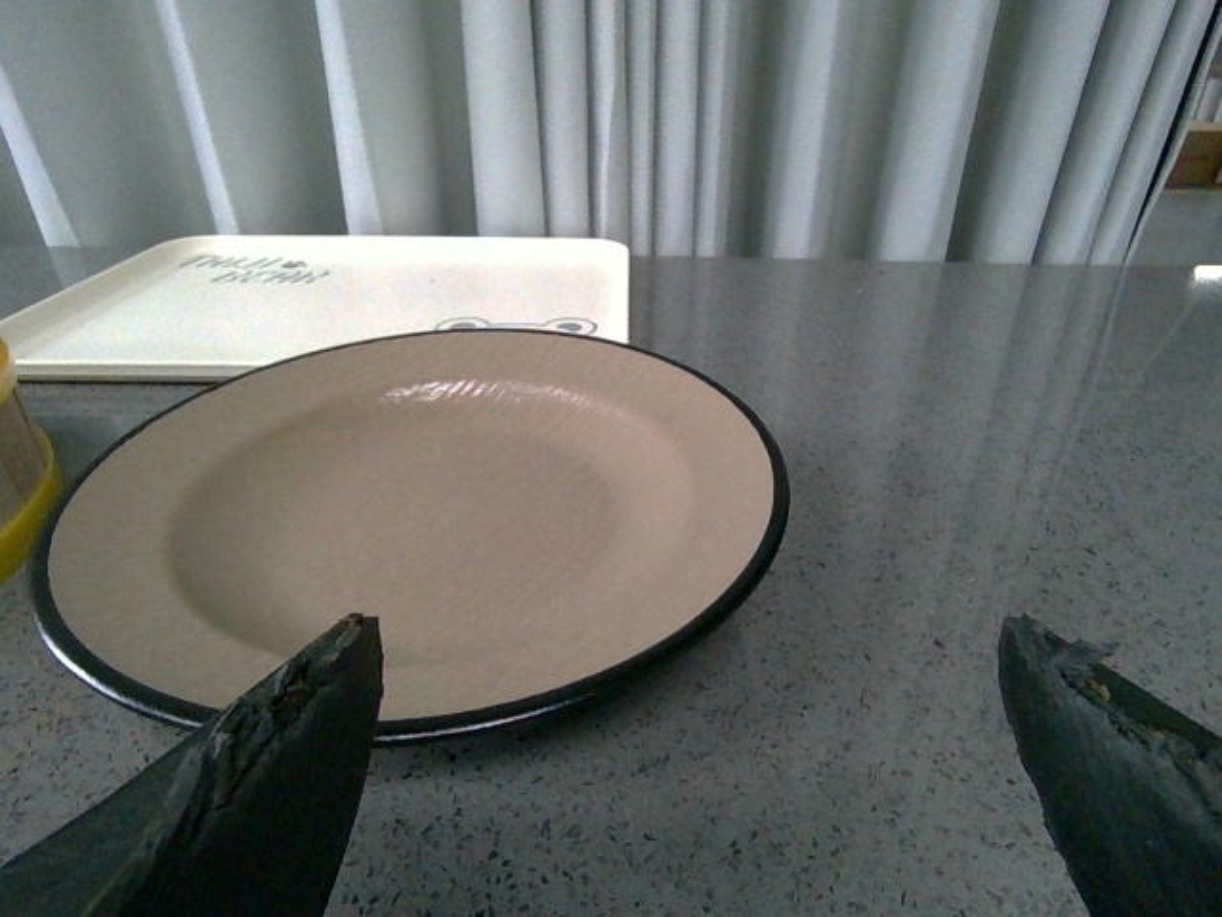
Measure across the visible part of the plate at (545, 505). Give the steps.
True size ≈ 21.2 cm
Opposite edges: (36, 591), (784, 484)
Apparent size = sqrt((784 - 36)^2 + (591 - 484)^2) = 756 px
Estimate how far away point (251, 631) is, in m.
0.230
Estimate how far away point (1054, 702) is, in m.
0.087
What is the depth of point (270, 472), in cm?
29.1
